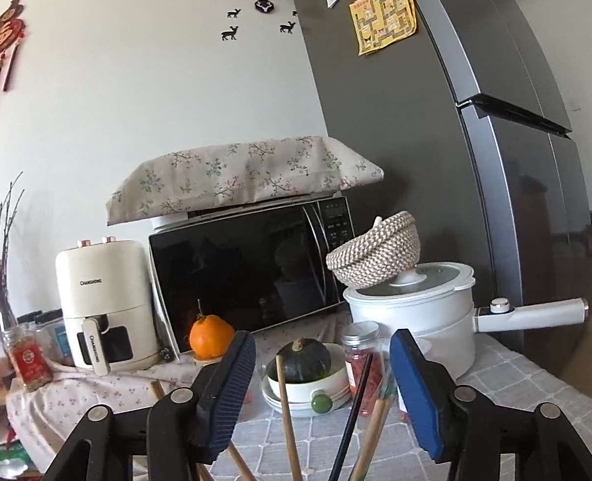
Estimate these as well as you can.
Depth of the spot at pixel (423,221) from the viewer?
~0.709 meters
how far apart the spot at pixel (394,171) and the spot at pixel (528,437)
~0.783 meters
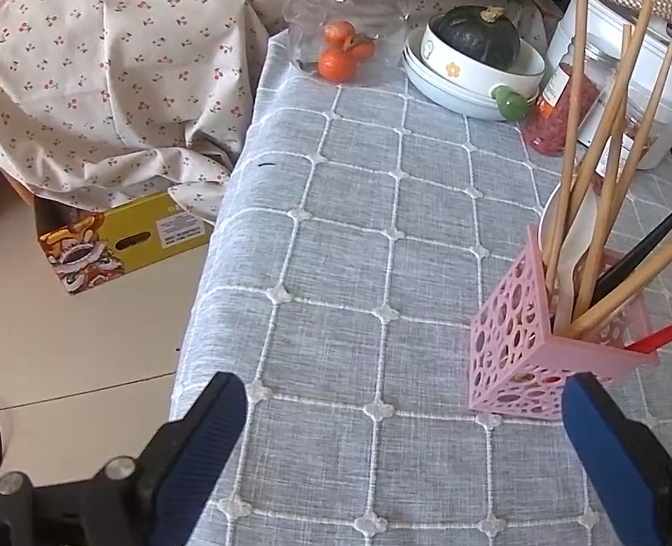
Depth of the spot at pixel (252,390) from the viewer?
~0.241 meters
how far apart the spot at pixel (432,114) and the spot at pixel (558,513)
~0.396 meters
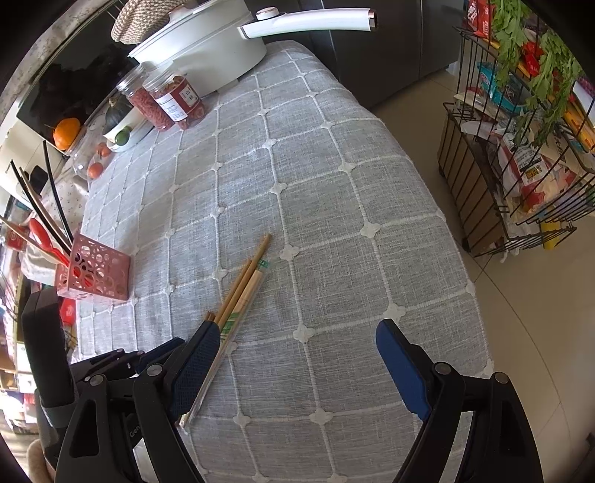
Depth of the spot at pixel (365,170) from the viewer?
~0.197 meters
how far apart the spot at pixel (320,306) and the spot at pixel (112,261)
~0.267 meters
